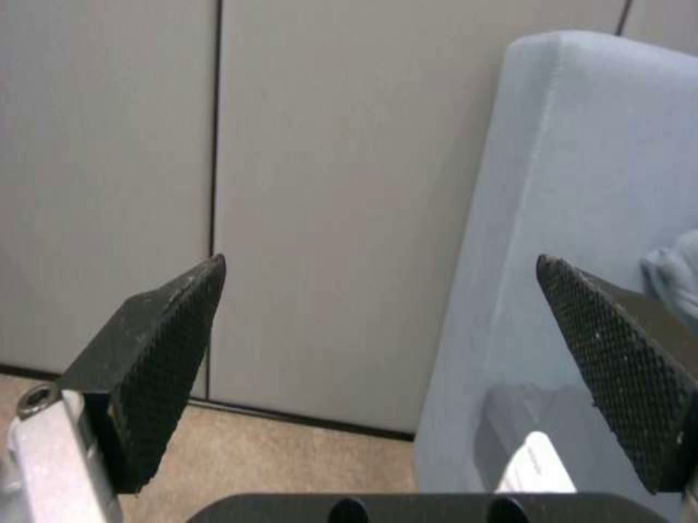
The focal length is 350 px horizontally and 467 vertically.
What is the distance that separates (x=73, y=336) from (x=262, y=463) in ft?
1.108

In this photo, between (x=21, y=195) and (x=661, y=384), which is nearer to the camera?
(x=661, y=384)

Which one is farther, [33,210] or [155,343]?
[33,210]

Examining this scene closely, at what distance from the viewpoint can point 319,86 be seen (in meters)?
0.431

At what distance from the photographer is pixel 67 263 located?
512mm

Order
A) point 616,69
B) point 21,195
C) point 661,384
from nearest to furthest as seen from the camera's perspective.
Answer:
1. point 661,384
2. point 616,69
3. point 21,195

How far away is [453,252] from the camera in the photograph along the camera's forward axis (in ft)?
1.651

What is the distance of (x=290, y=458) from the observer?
613 mm

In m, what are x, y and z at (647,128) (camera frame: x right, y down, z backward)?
(0.305, -0.101, -0.362)

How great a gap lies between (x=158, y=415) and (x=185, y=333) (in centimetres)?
1.6

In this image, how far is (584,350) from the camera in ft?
0.317

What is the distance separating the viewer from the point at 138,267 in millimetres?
517

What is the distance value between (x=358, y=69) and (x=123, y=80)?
0.945 feet

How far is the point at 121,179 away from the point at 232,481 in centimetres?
37.6

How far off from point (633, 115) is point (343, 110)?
31.0 centimetres

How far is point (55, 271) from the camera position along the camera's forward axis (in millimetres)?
516

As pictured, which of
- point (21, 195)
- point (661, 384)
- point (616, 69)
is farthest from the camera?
point (21, 195)

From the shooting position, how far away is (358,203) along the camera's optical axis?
0.478 meters

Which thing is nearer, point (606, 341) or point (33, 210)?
point (606, 341)

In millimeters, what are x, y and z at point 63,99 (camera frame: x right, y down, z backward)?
(-359, -149, -437)

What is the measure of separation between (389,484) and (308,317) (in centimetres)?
27.6

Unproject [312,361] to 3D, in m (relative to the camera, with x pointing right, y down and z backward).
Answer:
(-0.063, 0.125, -0.573)

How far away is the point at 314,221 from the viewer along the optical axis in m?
0.490
